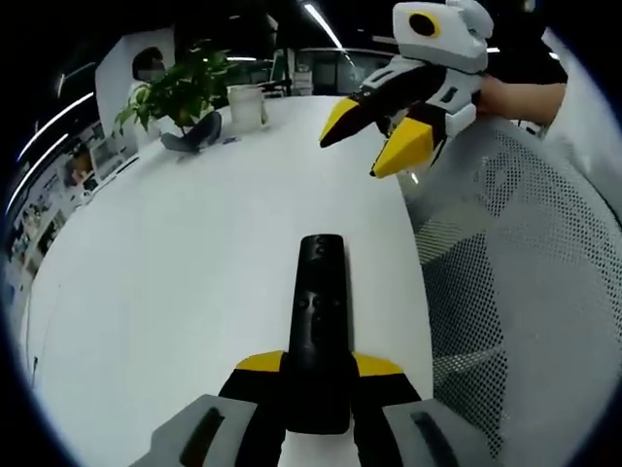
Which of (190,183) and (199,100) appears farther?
(199,100)

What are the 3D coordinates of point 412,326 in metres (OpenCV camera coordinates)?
(0.069, 0.056, 0.138)

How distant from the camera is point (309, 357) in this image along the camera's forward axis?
0.10 metres

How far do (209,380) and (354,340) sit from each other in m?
0.11

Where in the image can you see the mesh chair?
(525,292)

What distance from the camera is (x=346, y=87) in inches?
167.46

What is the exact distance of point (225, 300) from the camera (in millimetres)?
154

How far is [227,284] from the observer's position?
0.16 metres

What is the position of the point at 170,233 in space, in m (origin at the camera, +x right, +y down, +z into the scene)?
(-0.192, -0.023, 0.209)

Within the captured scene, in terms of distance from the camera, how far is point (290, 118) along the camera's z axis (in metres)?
0.57

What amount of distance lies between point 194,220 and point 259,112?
0.39 meters

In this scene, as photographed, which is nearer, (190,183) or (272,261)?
(272,261)

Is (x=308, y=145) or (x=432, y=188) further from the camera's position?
(x=308, y=145)

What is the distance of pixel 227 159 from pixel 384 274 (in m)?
0.36

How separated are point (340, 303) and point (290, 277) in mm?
59

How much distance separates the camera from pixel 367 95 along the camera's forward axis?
133 millimetres

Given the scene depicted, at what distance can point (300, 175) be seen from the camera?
0.937ft

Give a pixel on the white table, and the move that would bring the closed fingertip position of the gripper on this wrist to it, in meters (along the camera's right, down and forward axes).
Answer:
(175,282), offset (-0.141, -0.021, 0.038)

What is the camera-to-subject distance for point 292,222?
8.49 inches
